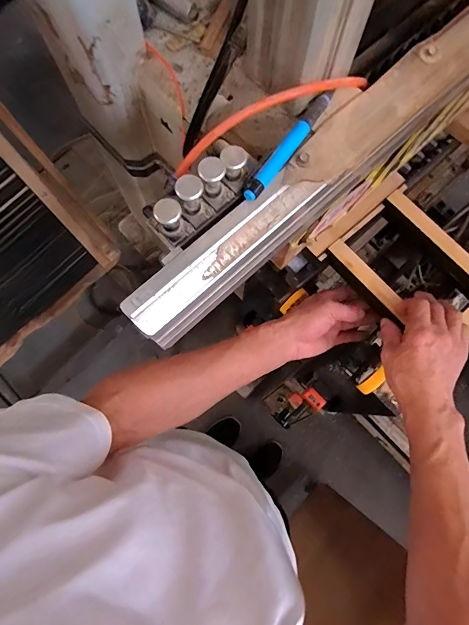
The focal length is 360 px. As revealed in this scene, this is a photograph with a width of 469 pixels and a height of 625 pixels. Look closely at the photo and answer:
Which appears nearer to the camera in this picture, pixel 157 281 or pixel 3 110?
pixel 157 281

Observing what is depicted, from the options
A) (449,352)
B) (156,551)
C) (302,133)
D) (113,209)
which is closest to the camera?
(156,551)

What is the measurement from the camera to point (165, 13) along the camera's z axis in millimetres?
781

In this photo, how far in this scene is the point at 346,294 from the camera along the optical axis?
52.5 cm

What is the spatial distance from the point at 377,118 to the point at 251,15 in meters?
0.126

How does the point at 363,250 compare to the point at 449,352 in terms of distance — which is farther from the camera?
the point at 363,250

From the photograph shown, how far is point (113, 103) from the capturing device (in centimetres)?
82.9

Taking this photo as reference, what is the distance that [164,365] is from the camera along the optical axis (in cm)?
42.8

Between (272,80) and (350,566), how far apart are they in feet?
2.989

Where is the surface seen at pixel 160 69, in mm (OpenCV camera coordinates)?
(-154, -507, 762)

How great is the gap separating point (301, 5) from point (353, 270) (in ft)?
1.050

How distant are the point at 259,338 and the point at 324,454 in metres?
1.206

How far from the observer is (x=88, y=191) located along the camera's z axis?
1.717 meters

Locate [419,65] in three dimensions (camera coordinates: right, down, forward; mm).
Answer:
(159, -212, 313)

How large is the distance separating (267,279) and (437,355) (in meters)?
0.291

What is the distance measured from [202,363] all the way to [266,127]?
266 millimetres

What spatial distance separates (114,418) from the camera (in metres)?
0.393

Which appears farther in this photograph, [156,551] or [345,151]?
[345,151]

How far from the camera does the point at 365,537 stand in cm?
83.4

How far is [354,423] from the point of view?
1446 mm

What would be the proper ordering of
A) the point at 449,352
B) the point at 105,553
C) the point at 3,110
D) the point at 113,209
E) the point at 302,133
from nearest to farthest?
the point at 105,553, the point at 302,133, the point at 449,352, the point at 3,110, the point at 113,209

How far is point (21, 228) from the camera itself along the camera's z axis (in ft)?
2.042

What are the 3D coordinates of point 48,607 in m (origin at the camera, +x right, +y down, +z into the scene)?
(-0.085, 0.135, 0.167)
